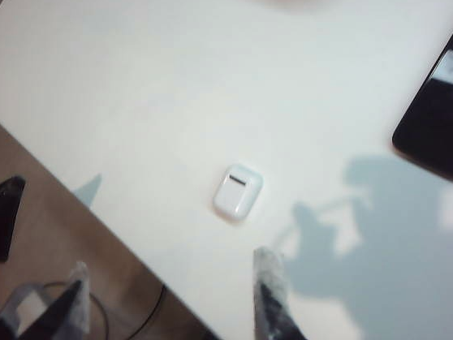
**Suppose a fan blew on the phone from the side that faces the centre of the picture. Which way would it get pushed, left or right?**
right

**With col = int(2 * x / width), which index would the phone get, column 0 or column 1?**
column 1

